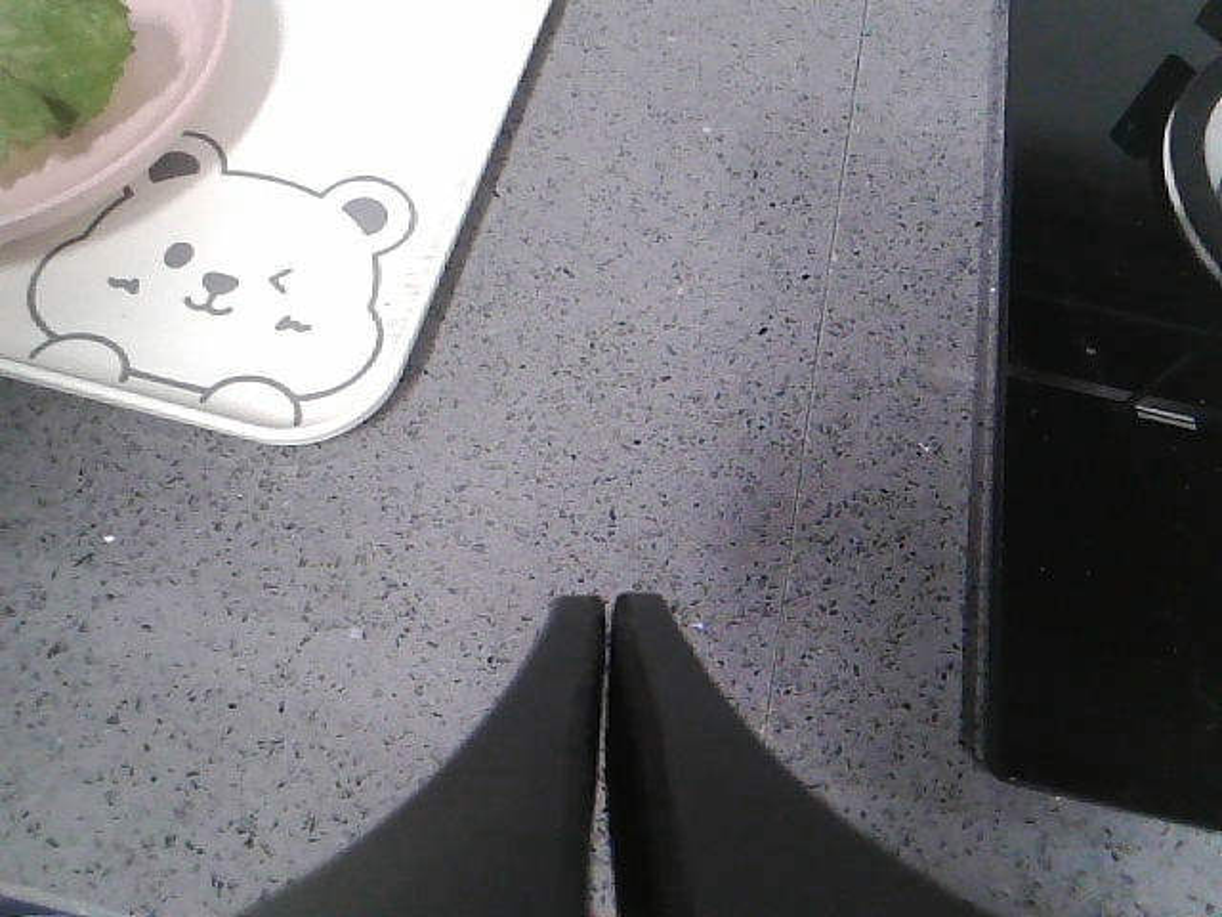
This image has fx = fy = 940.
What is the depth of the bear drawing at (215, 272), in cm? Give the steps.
Real span ≈ 10.4 cm
Opposite edges: (79, 236), (378, 316)
Apparent span = √((378 − 79)² + (316 − 236)²) = 310 px
Depth = focal length × real span ÷ apparent span = 940 × 10.4 ÷ 310 = 31.5 cm
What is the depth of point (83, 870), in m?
0.23
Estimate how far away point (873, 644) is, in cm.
27.7
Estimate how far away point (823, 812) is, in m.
0.07
